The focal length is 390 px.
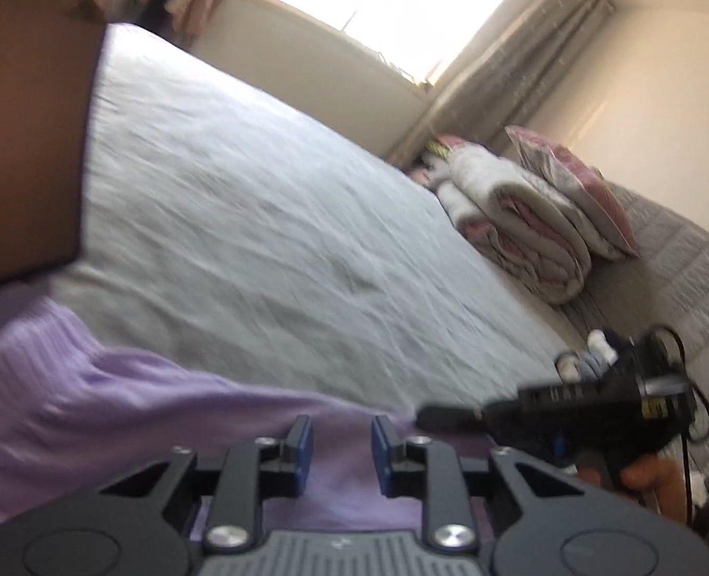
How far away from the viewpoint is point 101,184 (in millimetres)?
240

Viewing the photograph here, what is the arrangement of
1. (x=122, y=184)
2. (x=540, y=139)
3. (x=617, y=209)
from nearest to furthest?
(x=122, y=184) → (x=617, y=209) → (x=540, y=139)

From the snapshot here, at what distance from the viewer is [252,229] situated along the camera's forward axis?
0.330 meters

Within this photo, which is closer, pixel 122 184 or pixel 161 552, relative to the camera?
pixel 161 552

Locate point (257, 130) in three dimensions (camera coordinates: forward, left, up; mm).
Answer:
(692, 183, 311)

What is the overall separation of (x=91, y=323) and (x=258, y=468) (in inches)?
4.99

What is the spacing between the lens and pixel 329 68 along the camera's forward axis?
2.170 m

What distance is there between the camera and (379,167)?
1274 mm

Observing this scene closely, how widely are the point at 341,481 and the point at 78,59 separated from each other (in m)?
0.210

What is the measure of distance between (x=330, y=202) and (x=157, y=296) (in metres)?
0.385

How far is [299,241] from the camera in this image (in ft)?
1.204

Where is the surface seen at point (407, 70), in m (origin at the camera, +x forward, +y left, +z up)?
(2.325, -0.365, 1.492)

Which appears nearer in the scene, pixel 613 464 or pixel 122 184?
pixel 613 464

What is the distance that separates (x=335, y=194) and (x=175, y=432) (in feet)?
1.758

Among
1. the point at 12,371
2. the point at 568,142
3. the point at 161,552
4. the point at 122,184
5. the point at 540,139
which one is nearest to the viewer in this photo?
the point at 161,552

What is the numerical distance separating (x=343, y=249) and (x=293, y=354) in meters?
0.212

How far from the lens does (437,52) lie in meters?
2.270

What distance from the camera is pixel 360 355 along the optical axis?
273mm

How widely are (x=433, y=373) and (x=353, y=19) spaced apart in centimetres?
258.1

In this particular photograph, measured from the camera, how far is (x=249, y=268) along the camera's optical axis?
0.276m

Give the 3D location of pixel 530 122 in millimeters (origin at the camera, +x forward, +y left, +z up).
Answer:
(2340, -1225, 1191)

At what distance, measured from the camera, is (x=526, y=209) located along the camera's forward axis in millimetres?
1089

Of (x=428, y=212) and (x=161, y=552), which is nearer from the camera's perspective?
(x=161, y=552)
